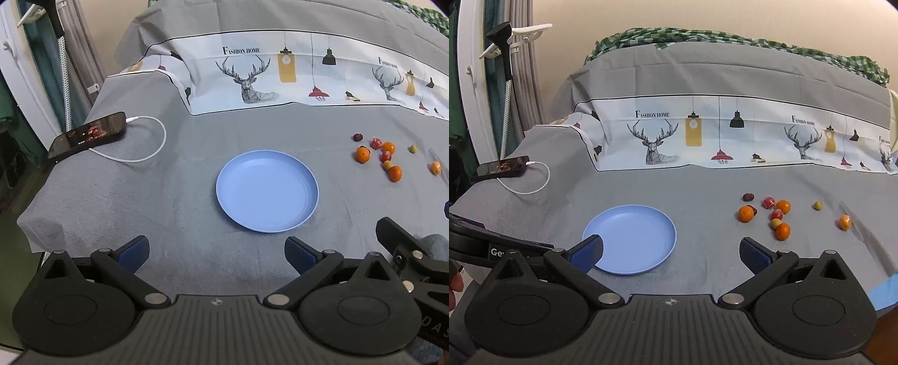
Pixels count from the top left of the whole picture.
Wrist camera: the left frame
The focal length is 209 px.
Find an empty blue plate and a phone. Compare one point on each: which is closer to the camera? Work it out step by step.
Empty blue plate: pixel (267, 191), depth ≈ 41.2 cm
Phone: pixel (88, 134), depth ≈ 31.3 cm
Depths: 31.3 < 41.2
Closer: phone
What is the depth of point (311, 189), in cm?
38.9
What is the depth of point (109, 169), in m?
0.29
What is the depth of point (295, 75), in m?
0.64
